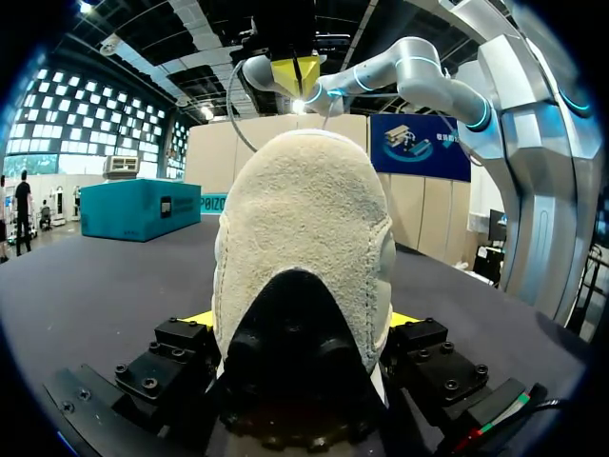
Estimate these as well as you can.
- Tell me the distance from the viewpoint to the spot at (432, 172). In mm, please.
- 1538 millimetres.
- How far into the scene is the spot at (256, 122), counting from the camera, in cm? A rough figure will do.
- 219 centimetres.
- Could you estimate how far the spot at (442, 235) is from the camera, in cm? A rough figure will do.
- 216 centimetres.
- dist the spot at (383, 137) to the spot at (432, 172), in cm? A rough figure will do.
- 59 centimetres.
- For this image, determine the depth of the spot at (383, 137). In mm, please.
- 1729 millimetres.
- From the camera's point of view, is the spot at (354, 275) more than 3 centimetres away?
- Yes.
